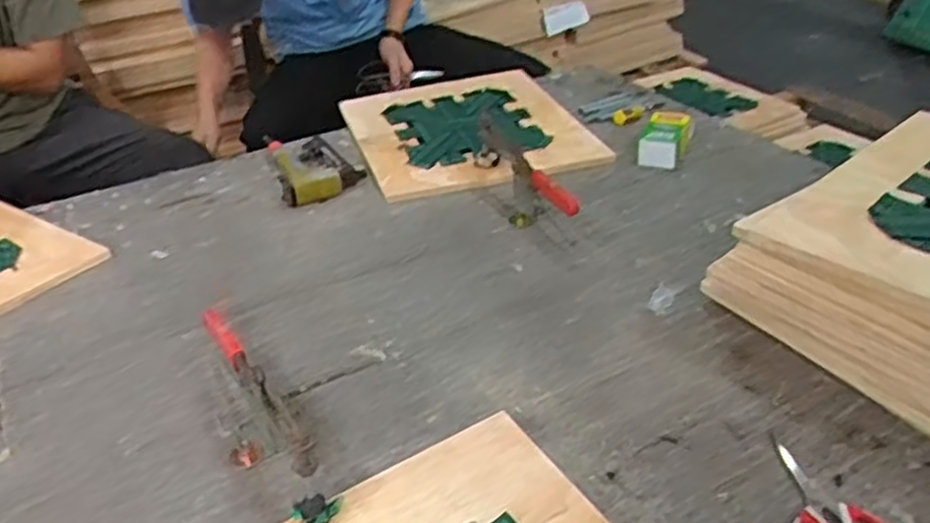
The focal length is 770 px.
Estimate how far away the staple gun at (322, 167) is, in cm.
133.3
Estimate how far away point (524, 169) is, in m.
1.161
